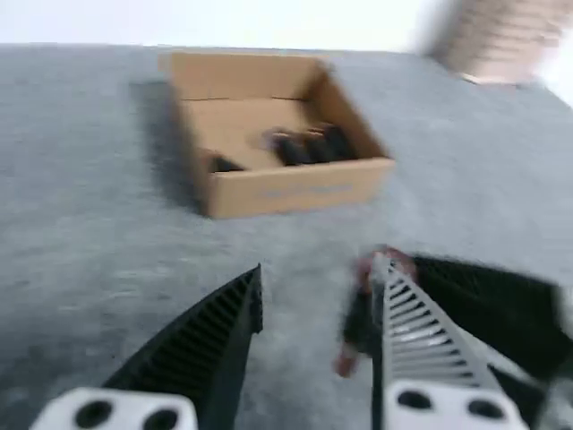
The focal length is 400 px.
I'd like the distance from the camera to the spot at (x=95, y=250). 26.5cm
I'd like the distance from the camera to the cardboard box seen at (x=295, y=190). 31.0cm
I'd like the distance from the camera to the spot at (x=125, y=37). 41.1cm
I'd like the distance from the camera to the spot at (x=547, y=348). 12.3cm
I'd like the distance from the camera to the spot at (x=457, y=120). 46.0cm
